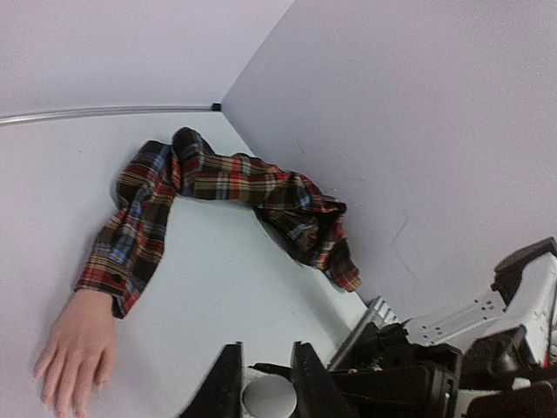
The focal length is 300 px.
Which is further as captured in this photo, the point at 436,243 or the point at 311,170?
the point at 311,170

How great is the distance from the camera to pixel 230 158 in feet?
1.959

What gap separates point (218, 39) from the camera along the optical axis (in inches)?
26.40

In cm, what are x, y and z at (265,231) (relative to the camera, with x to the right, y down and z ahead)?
(-1.1, 6.3, 67.1)

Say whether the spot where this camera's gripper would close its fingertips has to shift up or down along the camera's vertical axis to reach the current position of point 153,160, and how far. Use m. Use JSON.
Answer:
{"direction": "up", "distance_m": 0.129}

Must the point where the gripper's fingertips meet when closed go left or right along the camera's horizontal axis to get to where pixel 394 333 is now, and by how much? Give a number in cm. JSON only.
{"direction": "right", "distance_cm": 24.4}

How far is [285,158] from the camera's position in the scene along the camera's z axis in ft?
2.661

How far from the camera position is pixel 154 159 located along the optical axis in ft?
1.657

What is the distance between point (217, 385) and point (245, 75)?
2.897 ft

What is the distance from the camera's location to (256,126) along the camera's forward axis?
84.7cm

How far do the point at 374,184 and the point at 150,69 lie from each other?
0.605m

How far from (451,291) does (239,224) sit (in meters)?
0.532

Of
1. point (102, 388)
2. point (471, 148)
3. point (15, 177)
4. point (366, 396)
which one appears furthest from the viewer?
point (471, 148)

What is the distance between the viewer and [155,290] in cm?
43.1

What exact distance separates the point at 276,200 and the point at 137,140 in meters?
0.338

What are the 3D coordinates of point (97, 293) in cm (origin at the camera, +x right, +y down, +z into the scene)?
(-22.9, 11.9, 33.3)

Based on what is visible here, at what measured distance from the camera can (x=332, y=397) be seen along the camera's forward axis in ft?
0.197

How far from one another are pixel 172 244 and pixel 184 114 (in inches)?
15.77

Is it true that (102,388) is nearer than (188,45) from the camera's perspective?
Yes

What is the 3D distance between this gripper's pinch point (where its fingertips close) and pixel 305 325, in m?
0.517

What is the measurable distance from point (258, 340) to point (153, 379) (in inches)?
7.91

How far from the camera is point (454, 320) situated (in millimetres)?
412

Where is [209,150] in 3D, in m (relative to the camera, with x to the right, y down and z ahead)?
(-0.128, -0.111, 0.604)

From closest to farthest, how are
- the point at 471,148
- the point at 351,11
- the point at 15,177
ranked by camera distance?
the point at 15,177
the point at 471,148
the point at 351,11

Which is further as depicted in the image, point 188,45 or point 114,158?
point 188,45

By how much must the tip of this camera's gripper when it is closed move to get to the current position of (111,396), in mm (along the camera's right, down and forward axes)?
(-208, 200, 198)

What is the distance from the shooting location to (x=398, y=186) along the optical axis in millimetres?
646
